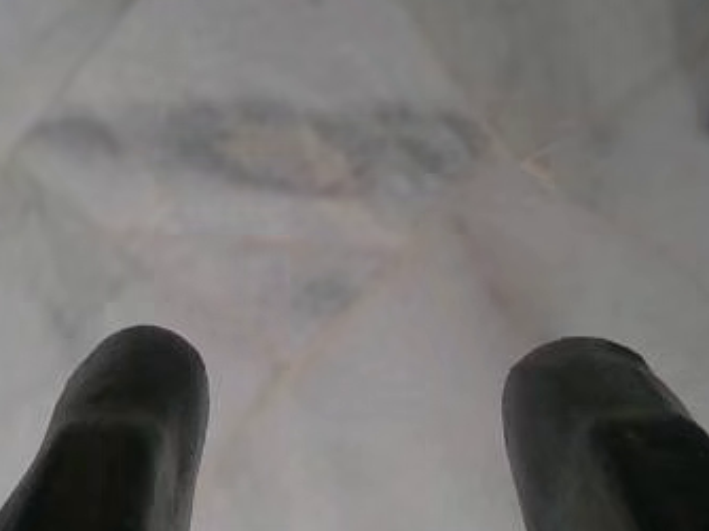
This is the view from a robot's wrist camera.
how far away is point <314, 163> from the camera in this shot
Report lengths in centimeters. Approx. 69 cm.
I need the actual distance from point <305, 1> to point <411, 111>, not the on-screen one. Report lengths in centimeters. Approx. 13 cm.
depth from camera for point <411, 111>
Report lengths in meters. Approx. 0.68 m.
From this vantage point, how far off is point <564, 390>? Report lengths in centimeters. Approx. 9 cm.
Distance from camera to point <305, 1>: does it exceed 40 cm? Yes.
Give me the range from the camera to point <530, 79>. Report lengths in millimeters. Approx. 675 mm.
